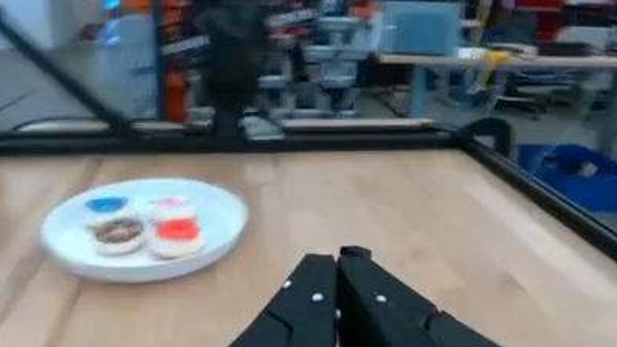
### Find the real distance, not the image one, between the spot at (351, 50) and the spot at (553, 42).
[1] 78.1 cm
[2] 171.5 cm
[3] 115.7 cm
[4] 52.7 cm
3

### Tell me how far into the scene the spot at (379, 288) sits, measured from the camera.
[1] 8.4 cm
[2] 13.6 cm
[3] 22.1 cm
1

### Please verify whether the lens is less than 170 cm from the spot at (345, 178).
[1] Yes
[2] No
1

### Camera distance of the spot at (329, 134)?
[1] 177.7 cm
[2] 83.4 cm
2

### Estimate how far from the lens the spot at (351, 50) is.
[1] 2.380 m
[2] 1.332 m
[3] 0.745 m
1

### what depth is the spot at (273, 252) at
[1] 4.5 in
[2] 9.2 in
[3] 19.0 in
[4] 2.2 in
3

